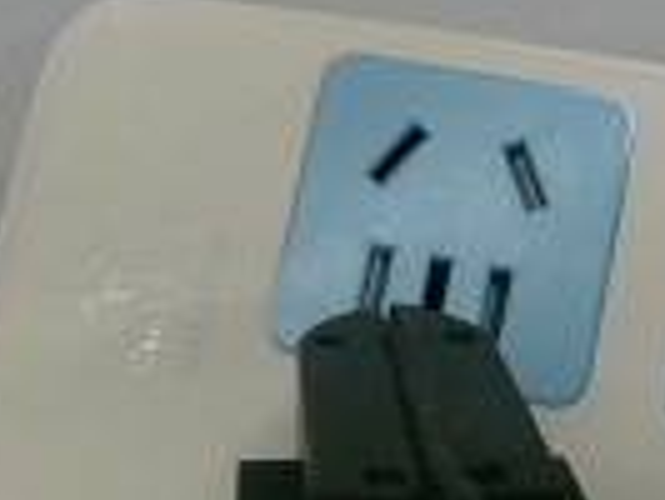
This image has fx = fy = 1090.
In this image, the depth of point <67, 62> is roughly 129mm.
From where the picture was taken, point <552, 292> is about 115mm away.
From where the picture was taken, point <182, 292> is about 120mm away.
